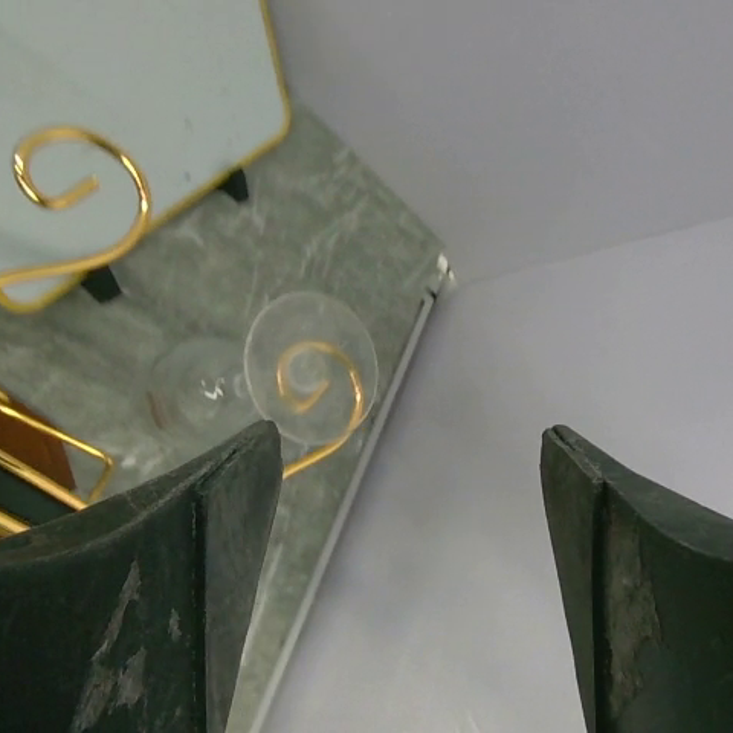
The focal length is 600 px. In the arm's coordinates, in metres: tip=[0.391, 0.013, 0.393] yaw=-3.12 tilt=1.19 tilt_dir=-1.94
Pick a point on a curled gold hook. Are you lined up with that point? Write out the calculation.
Curled gold hook: pixel (31, 144)
Going straight down, the gripper lands at: (60, 440)
Offset right in the picture ≈ -0.046 m
Offset up in the picture ≈ 0.180 m
Picture right, in the arm's axes = (cos(yaw), sin(yaw)) = (cos(-3.12), sin(-3.12)) = (-1.000, -0.022)
Picture up, in the arm's axes = (-sin(yaw), cos(yaw)) = (0.022, -1.000)
Move = offset right * picture right + offset up * picture up = -0.046 * (-1.000, -0.022) + 0.180 * (0.022, -1.000) = (0.050, -0.179) m
New position = tip + move = (0.391, 0.013) + (0.050, -0.179) = (0.441, -0.166) m
Distance to move = sqrt(0.050^2 + (-0.179)^2) = 0.186 m
Lined up (within 0.02 m)? 0.186 >= 0.02, so no
